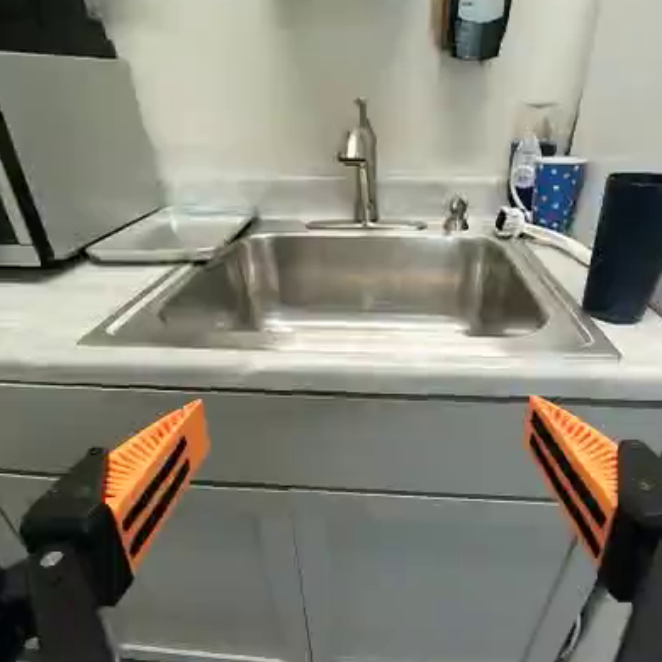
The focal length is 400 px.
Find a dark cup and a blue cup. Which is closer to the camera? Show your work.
Dark cup: pixel (645, 206), depth ~ 42.9 cm
Blue cup: pixel (559, 173), depth ~ 73.6 cm
Compare the depths: 42.9 < 73.6
Closer to the camera: dark cup
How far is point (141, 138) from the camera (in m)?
0.863
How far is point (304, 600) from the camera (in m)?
0.681
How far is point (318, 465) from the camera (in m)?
0.509
